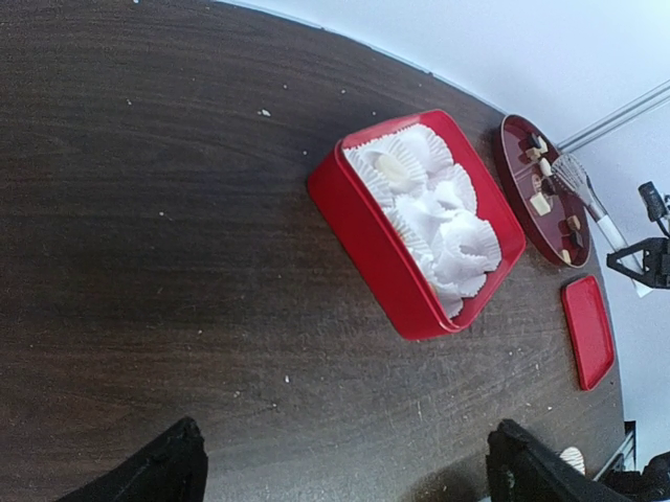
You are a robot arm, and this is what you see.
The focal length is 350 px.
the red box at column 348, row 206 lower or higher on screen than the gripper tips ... higher
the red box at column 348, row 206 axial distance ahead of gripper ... 21 cm
